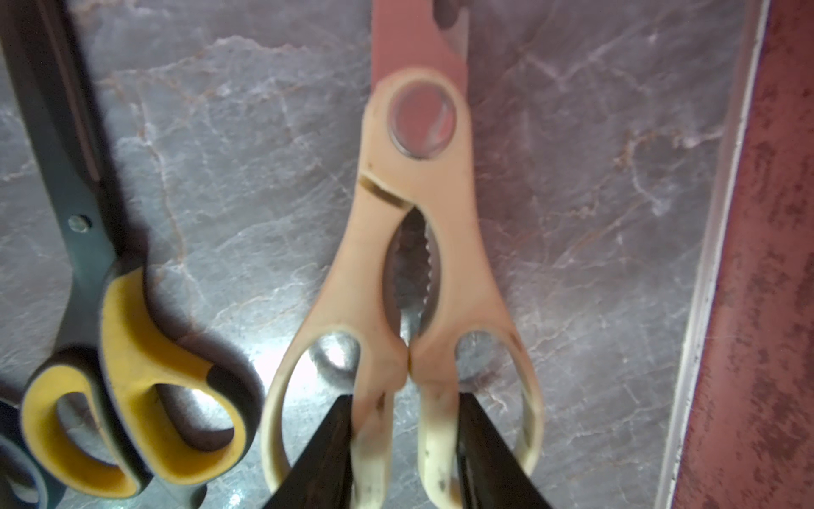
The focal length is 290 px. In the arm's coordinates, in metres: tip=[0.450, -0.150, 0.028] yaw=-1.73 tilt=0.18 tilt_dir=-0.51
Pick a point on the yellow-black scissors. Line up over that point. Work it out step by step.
Yellow-black scissors: at (114, 356)
Spot straight below the gripper: (401, 379)
Error right in the image ≈ -0.092 m
Error up in the image ≈ 0.020 m
Image right, in the arm's axes = (cos(yaw), sin(yaw)) = (cos(-1.73), sin(-1.73)) = (-0.159, -0.987)
Image up, in the arm's axes = (-sin(yaw), cos(yaw)) = (0.987, -0.159)
Move = error right * image right + error up * image up = -0.092 * (-0.159, -0.987) + 0.020 * (0.987, -0.159) = (0.034, 0.088) m
New position = tip + move = (0.450, -0.150) + (0.034, 0.088) = (0.484, -0.062) m
Length of the move = sqrt(0.034^2 + 0.088^2) = 0.094 m
Lined up before moving (within 0.02 m)? 0.094 >= 0.02, so no
